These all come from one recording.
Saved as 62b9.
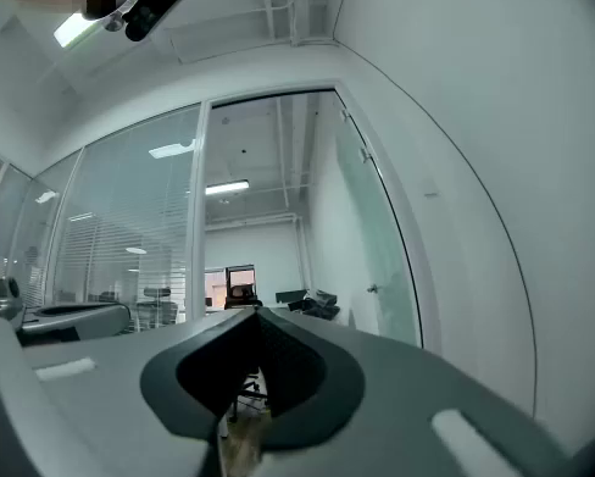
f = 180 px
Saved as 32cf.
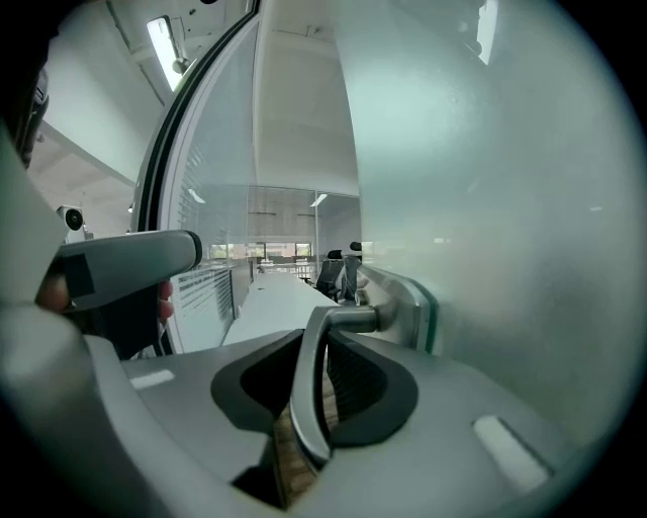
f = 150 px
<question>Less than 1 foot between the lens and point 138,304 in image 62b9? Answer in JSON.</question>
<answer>{"answer": false}</answer>
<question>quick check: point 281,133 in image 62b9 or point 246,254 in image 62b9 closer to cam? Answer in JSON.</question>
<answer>{"answer": "point 281,133 in image 62b9"}</answer>
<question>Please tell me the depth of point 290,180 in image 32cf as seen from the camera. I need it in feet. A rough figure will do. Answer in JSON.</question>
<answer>{"answer_ft": 10}</answer>
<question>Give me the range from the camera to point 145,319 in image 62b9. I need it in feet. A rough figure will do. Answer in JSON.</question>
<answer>{"answer_ft": 2}</answer>
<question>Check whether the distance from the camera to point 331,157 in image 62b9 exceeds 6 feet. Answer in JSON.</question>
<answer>{"answer": true}</answer>
